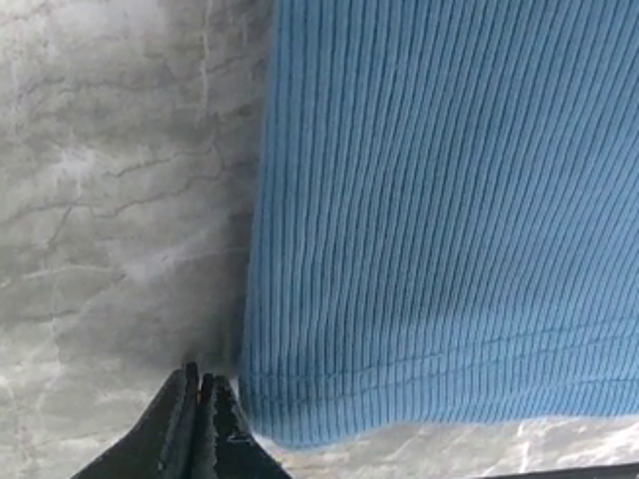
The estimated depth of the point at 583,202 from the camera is 126 mm.
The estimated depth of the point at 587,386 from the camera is 167 mm.
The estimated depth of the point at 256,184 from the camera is 117 mm.
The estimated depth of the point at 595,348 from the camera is 154 mm.
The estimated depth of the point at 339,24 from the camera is 97 mm.
